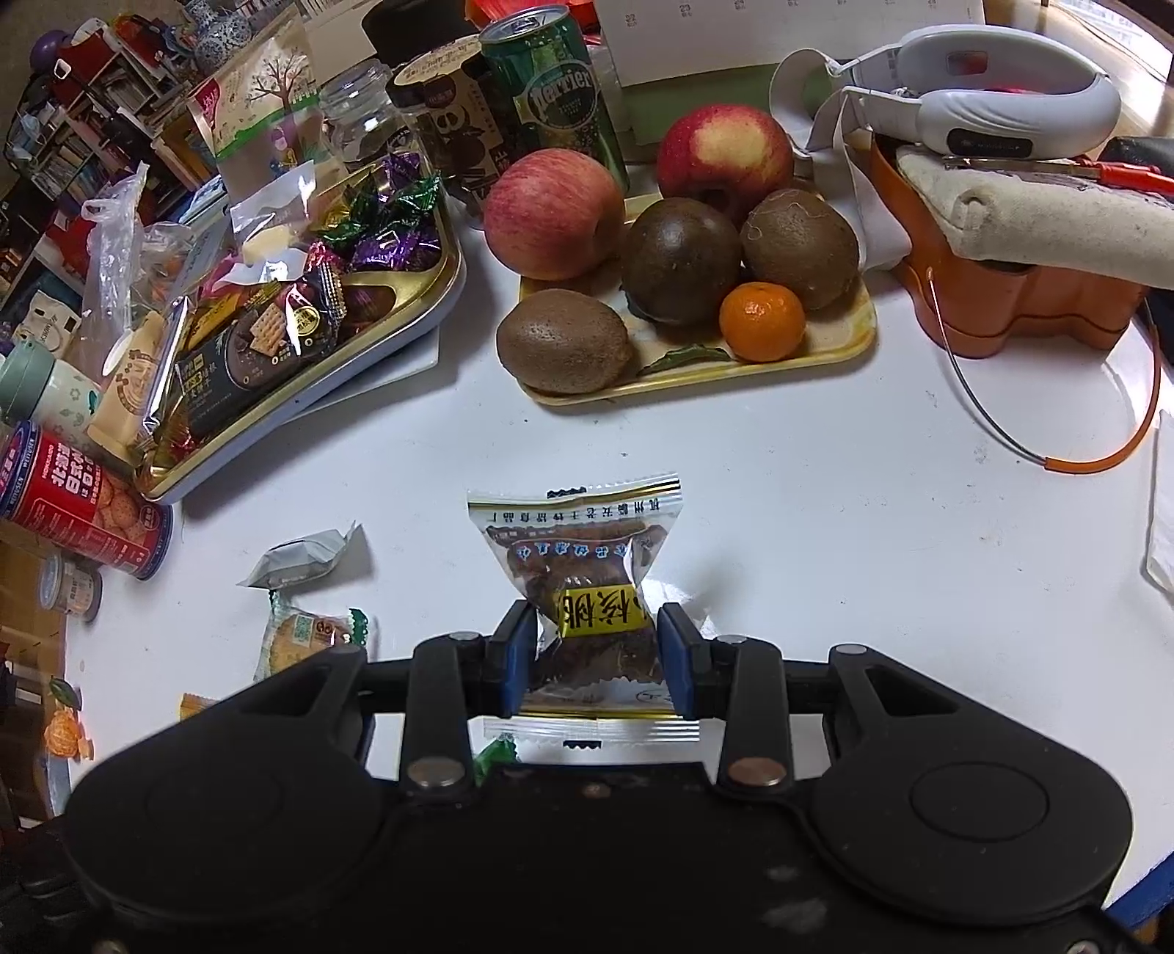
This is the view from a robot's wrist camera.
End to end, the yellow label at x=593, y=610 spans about 0.020 metres.
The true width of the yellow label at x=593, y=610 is 0.012 metres.
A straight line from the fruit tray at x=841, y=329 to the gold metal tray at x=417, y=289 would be 0.220 metres long.
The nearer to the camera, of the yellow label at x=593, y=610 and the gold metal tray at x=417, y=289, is the yellow label.
